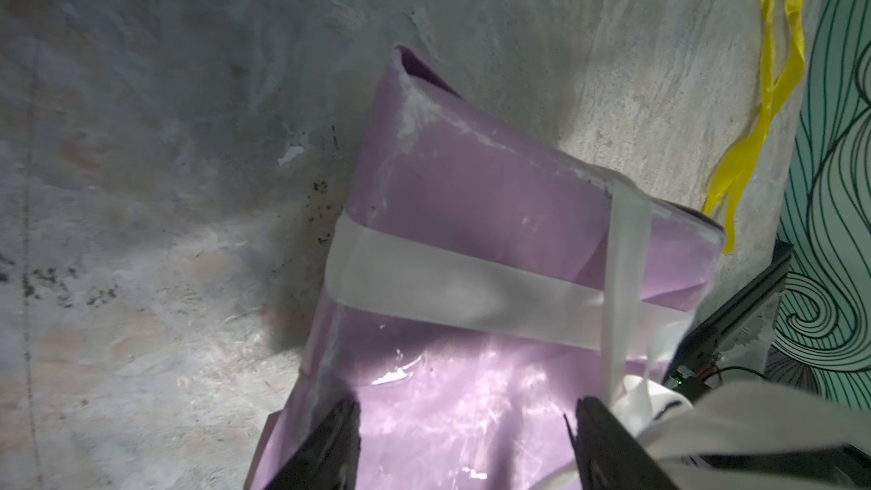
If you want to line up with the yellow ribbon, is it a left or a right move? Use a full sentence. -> In this image, the yellow ribbon sits on the gripper's right.
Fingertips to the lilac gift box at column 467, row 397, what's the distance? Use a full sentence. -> The lilac gift box sits 1.7 centimeters from the gripper's fingertips.
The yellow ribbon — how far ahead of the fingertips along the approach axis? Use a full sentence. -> Looking down the gripper's axis, the fingertips are behind the yellow ribbon by 25.9 centimeters.
